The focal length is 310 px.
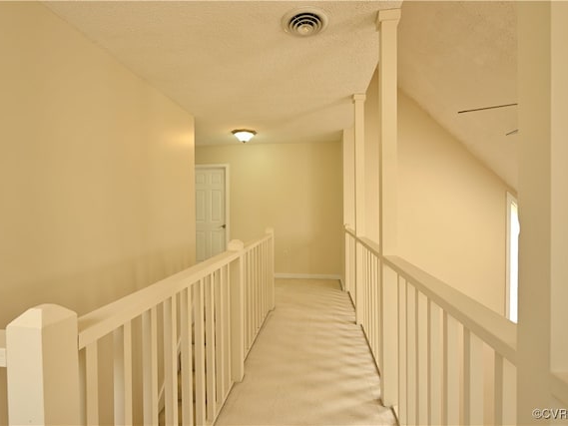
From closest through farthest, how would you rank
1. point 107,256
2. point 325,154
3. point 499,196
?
point 107,256 → point 499,196 → point 325,154

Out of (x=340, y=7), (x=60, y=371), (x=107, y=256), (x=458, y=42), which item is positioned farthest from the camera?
(x=458, y=42)

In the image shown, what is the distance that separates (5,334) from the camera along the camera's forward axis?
65cm

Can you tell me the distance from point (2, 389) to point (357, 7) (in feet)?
8.02

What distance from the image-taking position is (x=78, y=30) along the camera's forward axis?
5.87 ft

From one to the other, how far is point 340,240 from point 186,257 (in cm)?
286

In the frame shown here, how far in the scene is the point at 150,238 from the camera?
2.62 metres

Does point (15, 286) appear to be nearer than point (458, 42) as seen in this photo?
Yes

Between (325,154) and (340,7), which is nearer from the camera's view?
(340,7)

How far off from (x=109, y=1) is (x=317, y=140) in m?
3.92

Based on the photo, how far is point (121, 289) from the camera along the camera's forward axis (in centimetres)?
219

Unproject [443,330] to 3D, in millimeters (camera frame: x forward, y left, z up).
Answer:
(1062, -541, -399)

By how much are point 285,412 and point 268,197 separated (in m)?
3.98

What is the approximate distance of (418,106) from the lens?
4.51m

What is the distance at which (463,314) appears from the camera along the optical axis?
88 centimetres

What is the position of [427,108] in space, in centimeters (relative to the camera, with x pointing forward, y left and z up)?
(433, -199, 145)

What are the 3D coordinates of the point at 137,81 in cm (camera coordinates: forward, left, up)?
(243, 117, 105)

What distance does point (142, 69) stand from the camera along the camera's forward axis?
233cm

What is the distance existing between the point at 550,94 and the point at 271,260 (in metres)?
3.27

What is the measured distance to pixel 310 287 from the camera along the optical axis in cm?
474

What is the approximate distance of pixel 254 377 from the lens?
2206mm

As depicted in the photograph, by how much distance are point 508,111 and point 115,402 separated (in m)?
3.58

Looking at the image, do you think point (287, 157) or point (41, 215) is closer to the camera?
point (41, 215)
